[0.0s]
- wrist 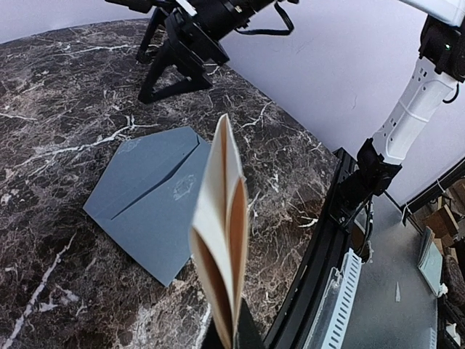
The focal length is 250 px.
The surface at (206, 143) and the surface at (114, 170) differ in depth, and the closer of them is the surface at (114, 170).
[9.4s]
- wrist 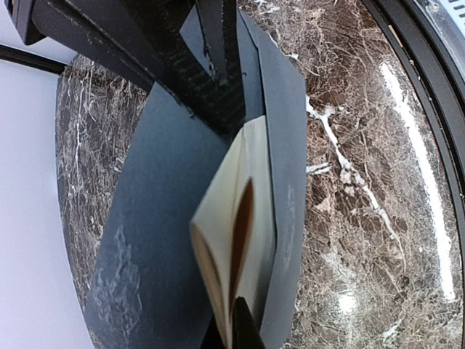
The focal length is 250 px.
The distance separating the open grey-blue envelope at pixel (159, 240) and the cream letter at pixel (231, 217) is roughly 3 cm.
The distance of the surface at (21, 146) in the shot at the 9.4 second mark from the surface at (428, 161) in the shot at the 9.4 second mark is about 79 cm.
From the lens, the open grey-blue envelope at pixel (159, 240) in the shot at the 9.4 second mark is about 7 cm away.
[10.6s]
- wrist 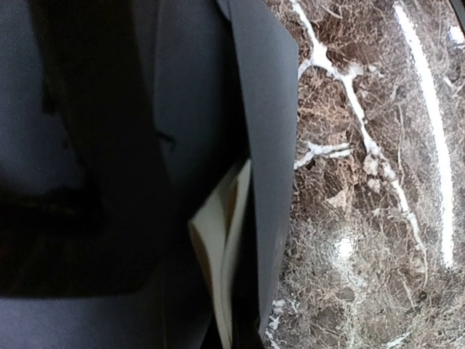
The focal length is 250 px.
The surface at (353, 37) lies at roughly 14 cm from the camera.
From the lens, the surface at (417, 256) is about 14 cm away.
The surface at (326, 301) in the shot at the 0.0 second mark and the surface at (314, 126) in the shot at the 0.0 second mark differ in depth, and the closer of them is the surface at (326, 301) in the shot at the 0.0 second mark.
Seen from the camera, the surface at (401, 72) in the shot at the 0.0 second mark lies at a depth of 48 cm.
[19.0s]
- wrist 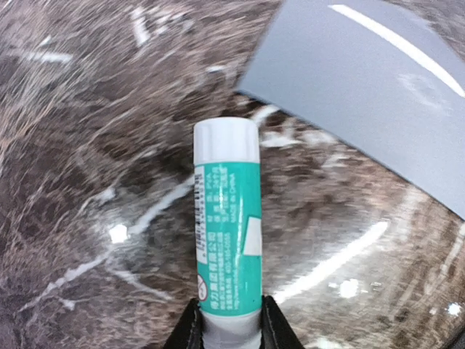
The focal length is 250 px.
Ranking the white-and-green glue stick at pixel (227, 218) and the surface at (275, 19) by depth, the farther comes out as the surface at (275, 19).
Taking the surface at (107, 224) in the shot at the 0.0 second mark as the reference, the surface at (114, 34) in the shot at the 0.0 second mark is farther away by 26 cm.
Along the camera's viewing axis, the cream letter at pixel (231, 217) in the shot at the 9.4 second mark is 9 cm out.
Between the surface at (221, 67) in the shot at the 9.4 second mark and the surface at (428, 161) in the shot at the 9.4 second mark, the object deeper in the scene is the surface at (428, 161) in the shot at the 9.4 second mark.
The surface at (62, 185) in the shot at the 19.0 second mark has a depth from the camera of 12 cm.
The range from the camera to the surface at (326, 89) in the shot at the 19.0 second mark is 13 cm.
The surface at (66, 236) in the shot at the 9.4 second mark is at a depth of 50 cm.
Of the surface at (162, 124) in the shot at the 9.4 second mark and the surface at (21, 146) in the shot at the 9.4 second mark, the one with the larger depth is the surface at (21, 146) in the shot at the 9.4 second mark.
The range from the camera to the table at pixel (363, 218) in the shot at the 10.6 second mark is 16 cm.
